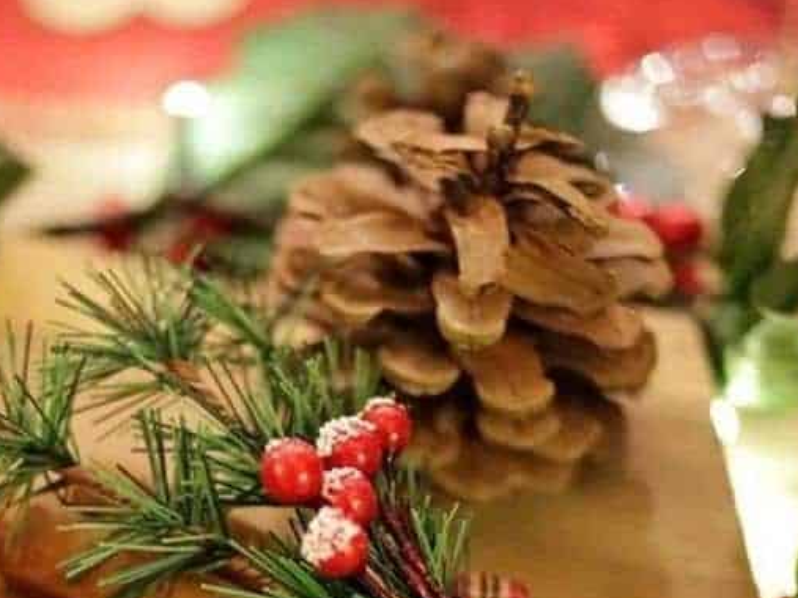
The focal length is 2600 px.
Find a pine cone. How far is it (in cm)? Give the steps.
Position in the image: (479, 285)
Endpoints: (362, 121), (598, 446)
Size in pixels = √((598 - 362)² + (446 - 121)²) = 402 px
Actual size ≈ 5.2 cm
Distance from the camera = focal length · actual size / size in pixels = 2600 · 5.2 / 402 = 33.6 cm
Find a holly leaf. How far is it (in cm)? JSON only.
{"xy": [789, 159], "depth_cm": 36.0}
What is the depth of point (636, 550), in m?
0.356
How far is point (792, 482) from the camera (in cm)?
38.8
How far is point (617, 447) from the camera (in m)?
0.370
